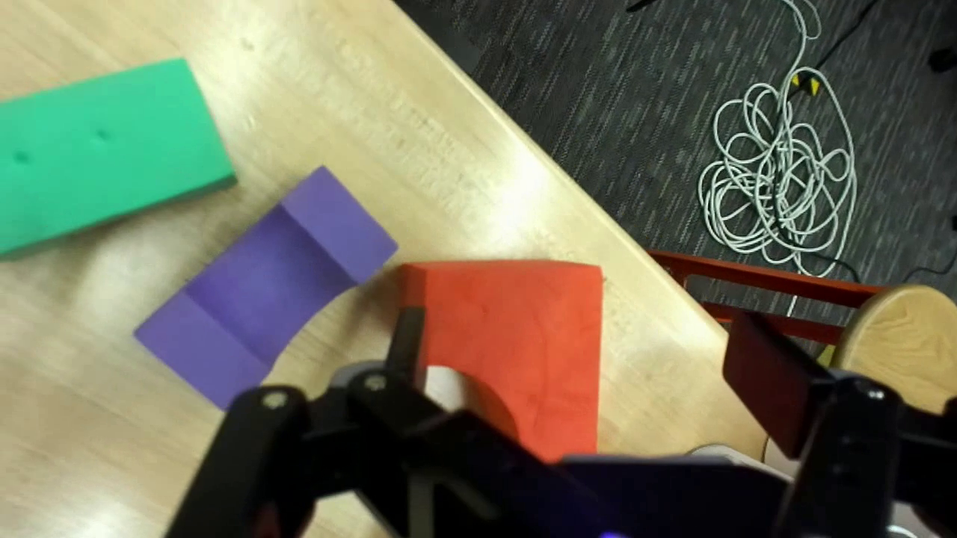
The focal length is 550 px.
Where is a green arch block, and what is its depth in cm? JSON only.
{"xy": [105, 149], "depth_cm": 15.5}
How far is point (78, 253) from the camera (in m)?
0.18
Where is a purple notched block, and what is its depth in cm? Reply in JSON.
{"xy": [269, 277], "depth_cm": 17.7}
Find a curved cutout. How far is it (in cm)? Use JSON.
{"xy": [517, 329], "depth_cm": 20.1}
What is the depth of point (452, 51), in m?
1.22
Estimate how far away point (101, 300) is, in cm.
18.8
